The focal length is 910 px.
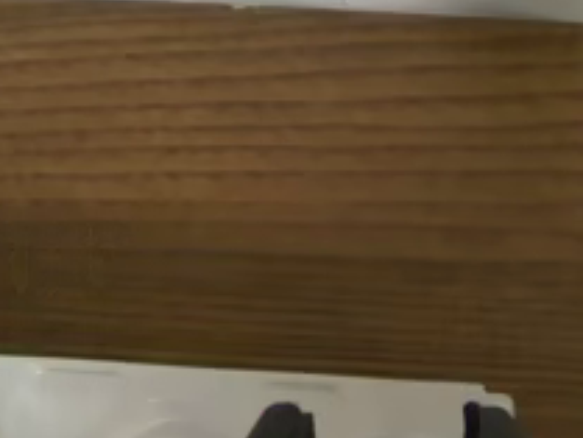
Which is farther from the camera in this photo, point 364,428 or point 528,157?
point 528,157

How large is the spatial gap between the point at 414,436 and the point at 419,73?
16.1cm

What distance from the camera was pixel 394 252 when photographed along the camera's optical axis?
23.7 cm

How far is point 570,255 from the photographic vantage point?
0.230 metres

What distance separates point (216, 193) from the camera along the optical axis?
0.252 meters

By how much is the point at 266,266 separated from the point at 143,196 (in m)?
0.041

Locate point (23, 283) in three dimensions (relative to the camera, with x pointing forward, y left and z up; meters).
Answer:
(0.247, 0.069, -0.016)

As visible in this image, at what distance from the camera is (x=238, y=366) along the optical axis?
228 mm

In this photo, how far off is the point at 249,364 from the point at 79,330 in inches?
1.76

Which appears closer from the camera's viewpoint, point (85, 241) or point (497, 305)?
point (497, 305)

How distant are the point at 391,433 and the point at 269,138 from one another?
14.9 centimetres

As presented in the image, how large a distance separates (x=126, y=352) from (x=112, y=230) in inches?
1.40

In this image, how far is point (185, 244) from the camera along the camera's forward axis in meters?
0.246

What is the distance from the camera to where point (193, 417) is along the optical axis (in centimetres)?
12.6

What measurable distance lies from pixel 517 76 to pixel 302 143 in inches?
2.56

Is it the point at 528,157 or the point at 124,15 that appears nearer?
the point at 528,157

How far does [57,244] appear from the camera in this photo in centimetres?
25.1

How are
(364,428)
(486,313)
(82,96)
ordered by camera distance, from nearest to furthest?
(364,428)
(486,313)
(82,96)

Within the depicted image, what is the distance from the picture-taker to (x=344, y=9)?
0.276m

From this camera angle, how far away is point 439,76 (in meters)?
0.261

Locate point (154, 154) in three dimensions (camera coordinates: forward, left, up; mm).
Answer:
(260, 37, 18)

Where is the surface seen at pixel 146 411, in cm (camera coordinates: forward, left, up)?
(12.7, 1.9, -2.6)

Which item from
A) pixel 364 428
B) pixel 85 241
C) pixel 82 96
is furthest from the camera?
pixel 82 96
